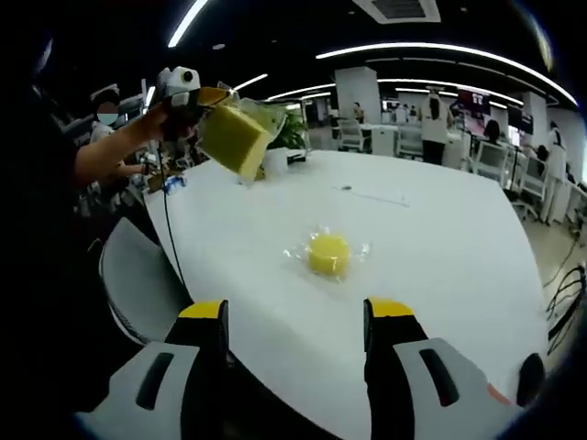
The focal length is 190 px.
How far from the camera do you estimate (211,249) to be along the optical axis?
0.462 metres

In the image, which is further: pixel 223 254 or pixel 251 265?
pixel 223 254

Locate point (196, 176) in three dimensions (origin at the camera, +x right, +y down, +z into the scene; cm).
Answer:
(-73.6, -30.1, 129.5)

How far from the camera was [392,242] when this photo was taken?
1.280 ft

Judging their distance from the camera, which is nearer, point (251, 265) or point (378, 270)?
point (378, 270)

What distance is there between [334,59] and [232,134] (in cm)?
549.5

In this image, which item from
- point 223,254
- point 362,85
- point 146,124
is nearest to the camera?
point 146,124

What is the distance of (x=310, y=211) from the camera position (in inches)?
22.38

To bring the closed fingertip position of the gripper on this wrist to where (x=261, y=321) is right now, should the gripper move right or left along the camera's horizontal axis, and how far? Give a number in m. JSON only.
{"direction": "left", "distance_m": 0.065}

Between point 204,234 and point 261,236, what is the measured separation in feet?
0.619

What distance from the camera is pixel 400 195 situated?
22.76 inches

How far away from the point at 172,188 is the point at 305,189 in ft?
2.909

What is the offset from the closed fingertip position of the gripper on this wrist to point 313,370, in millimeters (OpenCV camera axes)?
(12, 143, 64)

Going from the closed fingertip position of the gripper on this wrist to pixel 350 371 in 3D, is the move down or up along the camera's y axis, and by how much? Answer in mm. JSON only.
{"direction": "down", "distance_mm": 142}

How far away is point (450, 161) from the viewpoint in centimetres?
209.4

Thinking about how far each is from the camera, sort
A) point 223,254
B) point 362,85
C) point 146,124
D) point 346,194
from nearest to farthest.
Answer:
1. point 146,124
2. point 223,254
3. point 346,194
4. point 362,85

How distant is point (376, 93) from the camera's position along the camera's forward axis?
4363mm

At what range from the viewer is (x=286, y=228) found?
0.504m

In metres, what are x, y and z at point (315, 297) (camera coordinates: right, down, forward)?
(0.034, 0.135, 0.303)

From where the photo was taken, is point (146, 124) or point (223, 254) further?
point (223, 254)

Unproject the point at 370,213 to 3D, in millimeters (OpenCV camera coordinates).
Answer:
(207, -10, 511)

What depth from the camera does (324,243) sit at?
1.211 feet

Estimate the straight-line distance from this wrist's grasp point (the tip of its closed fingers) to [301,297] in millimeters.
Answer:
197

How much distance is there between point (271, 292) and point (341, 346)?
0.511ft

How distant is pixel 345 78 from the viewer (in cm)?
439.6

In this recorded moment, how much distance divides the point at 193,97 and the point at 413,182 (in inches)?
29.81

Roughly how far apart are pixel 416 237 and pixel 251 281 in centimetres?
37.5
